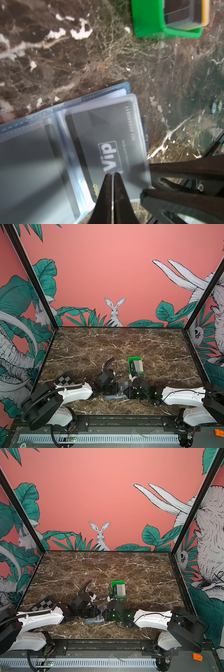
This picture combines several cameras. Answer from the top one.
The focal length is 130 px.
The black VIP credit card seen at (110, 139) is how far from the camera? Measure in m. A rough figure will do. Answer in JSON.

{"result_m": 0.10}

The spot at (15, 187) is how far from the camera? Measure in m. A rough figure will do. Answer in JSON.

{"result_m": 0.08}

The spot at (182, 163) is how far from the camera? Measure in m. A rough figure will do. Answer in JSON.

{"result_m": 0.10}

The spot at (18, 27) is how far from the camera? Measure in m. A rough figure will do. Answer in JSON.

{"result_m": 0.08}

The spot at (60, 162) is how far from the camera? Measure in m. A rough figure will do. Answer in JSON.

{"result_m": 0.10}

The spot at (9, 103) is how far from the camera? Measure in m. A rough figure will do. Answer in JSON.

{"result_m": 0.08}

